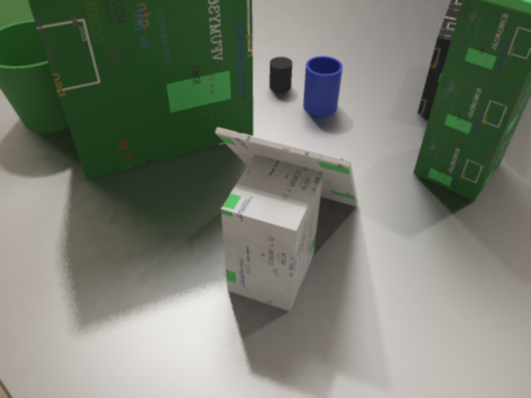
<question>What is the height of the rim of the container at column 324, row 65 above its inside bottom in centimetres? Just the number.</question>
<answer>4.4</answer>
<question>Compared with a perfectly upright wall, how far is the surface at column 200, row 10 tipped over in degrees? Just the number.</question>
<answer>0</answer>
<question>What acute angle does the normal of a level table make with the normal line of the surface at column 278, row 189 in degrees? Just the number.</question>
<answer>0</answer>
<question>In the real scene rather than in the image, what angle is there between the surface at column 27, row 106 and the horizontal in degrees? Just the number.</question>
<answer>80</answer>
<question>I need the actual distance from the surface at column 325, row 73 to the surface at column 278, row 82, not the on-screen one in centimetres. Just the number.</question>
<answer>5.0</answer>
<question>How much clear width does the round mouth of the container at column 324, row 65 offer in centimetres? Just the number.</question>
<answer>3.1</answer>
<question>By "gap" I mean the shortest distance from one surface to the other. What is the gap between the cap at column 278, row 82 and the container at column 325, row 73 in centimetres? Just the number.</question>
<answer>2.4</answer>
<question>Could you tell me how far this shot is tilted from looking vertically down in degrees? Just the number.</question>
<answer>45</answer>
